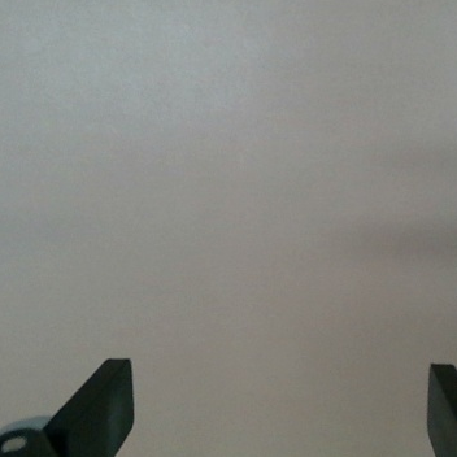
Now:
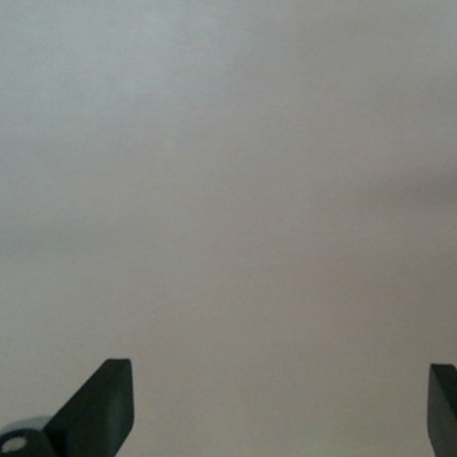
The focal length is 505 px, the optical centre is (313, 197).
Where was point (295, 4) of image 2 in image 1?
[376, 51]
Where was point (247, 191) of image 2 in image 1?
[307, 215]
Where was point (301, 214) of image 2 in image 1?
[355, 243]
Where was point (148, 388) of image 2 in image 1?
[182, 396]
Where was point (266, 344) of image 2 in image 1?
[303, 364]
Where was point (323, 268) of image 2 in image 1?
[368, 295]
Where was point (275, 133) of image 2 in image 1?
[342, 164]
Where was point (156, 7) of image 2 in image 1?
[250, 38]
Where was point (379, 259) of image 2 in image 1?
[421, 292]
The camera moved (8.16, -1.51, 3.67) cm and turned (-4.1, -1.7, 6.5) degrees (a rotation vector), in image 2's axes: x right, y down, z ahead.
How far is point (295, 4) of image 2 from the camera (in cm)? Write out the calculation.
Same point in image 1: (376, 51)
Lens distortion: small
With the camera's turn undone = (376, 51) rotated by (4.1, 1.7, -6.5) degrees = (373, 3)
Disparity in x = 373 − 295 = 78 px
Pixels from centre = 373 − 313 = 60 px
Depth = (focal length × move right − pixels from centre × move ahead) / disparity = (505 × 8.16 − 60 × 3.67) / 78 = (4120.8 − 220.2) / 78 = 3900.6 / 78 = 50.0 cm
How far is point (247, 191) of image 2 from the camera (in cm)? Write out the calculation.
Same point in image 1: (307, 215)
Lens distortion: small
With the camera's turn undone = (307, 215) rotated by (4.1, 1.7, -6.5) degrees = (322, 179)
Disparity in x = 322 − 247 = 75 px
Pixels from centre = 322 − 313 = 9 px
Depth = (focal length × move right − pixels from centre × move ahead) / disparity = (505 × 8.16 − 9 × 3.67) / 75 = (4120.8 − 33.03) / 75 = 4087.77 / 75 = 54.5 cm
